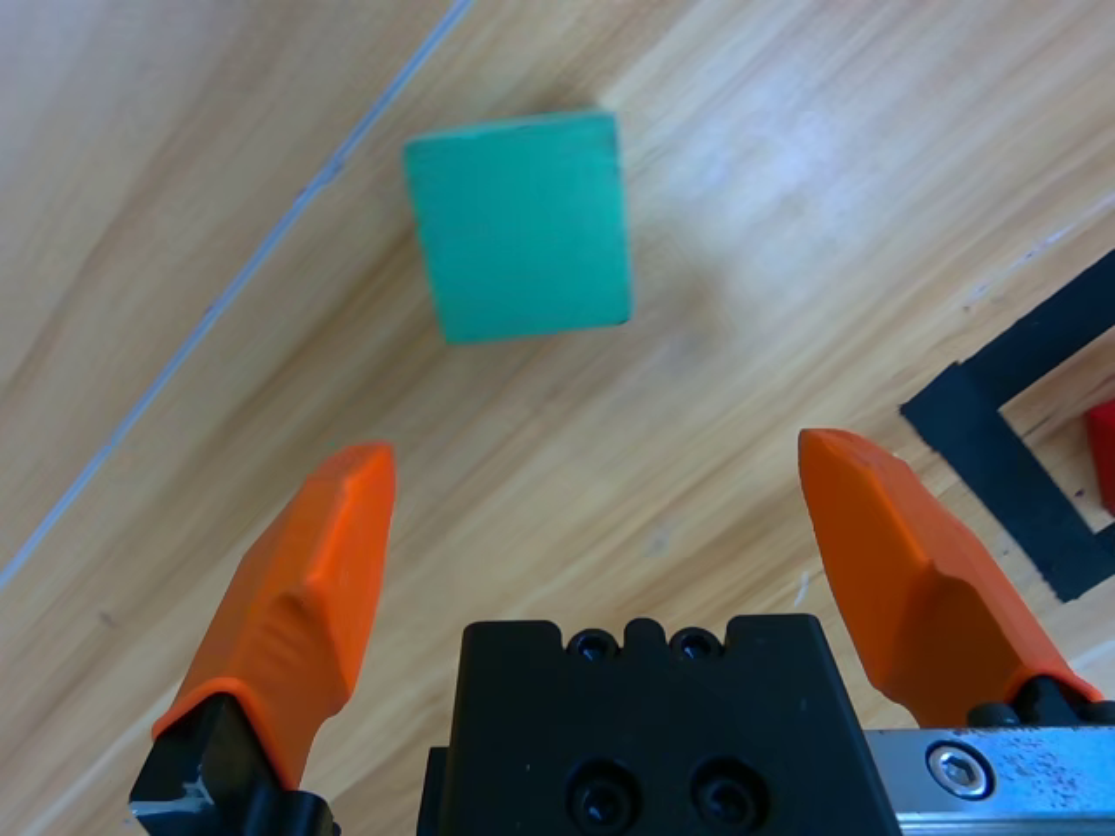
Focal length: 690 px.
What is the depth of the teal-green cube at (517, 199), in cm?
13.1
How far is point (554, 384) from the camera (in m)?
0.191
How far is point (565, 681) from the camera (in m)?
0.073
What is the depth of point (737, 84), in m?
0.157
